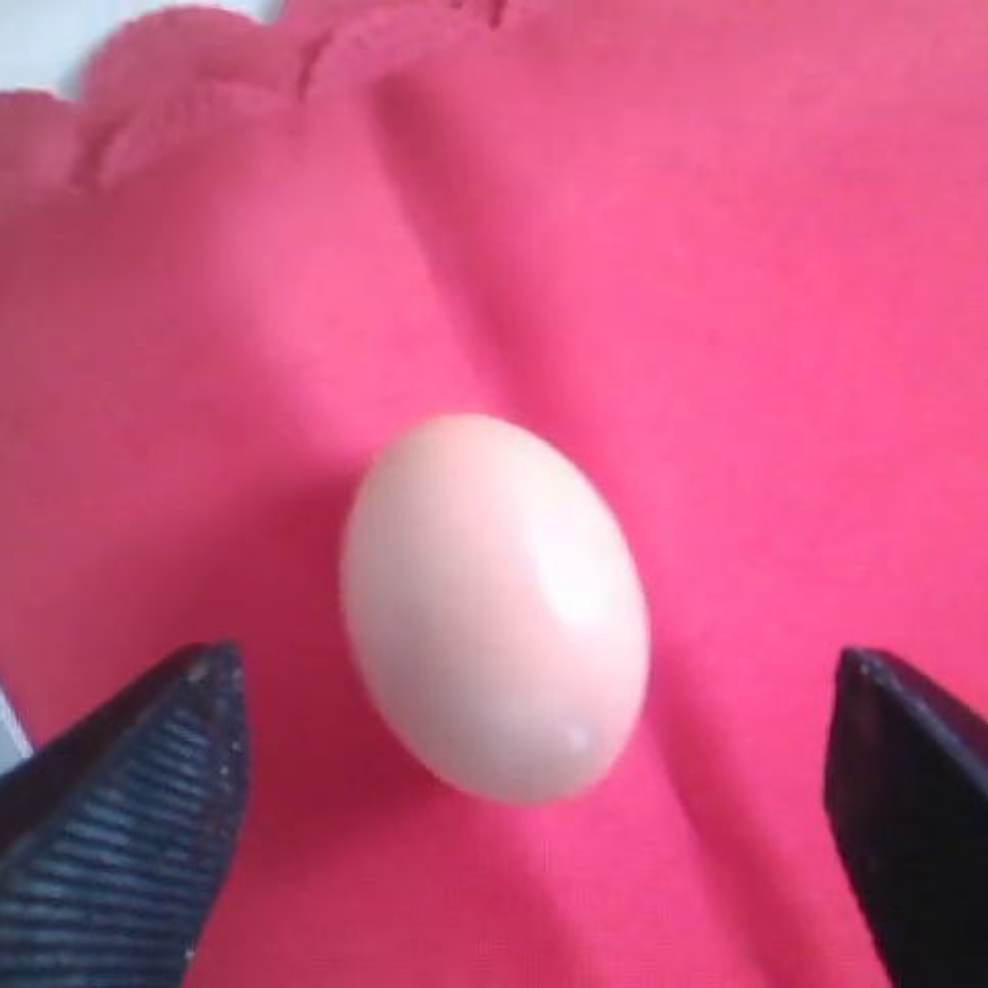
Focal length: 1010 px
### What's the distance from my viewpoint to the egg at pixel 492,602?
13.2 cm.

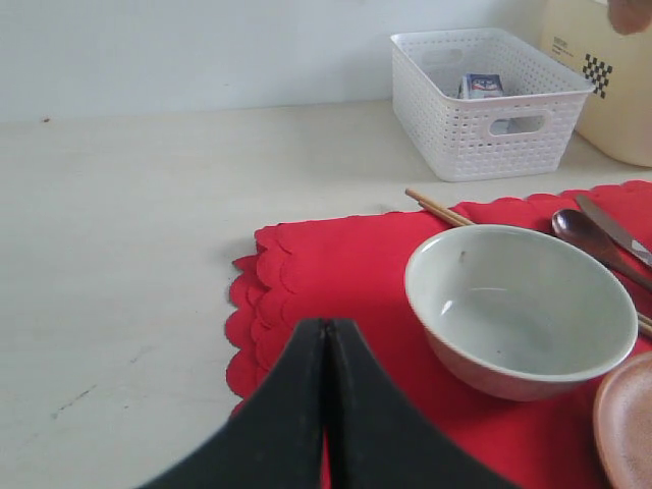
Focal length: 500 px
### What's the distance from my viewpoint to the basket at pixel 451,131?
46.7 cm.

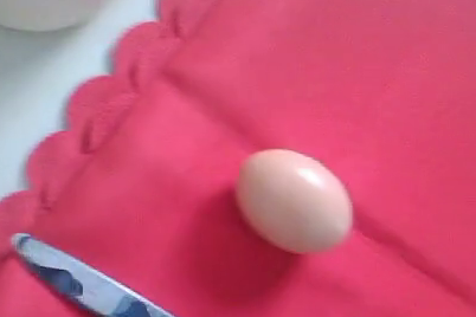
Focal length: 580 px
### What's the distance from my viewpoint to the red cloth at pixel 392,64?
31.2 cm.

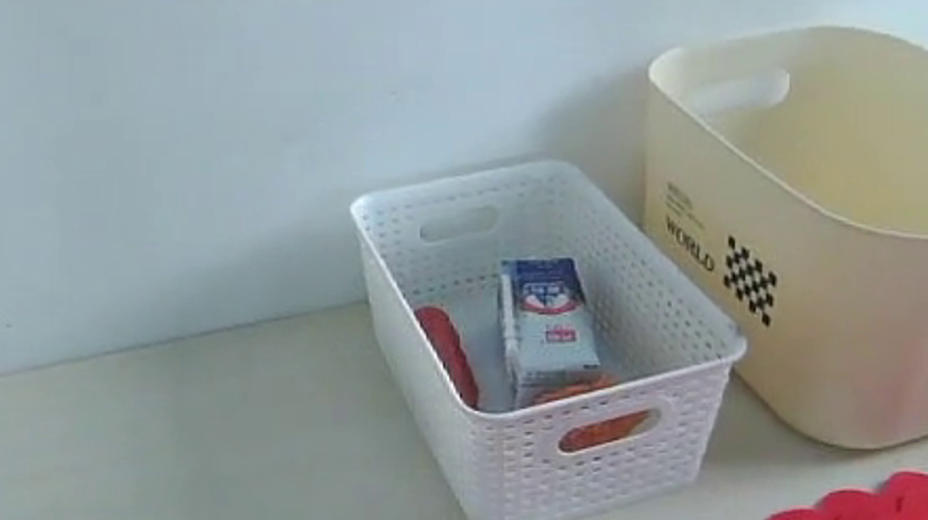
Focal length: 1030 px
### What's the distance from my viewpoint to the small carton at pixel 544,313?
57.8 cm.

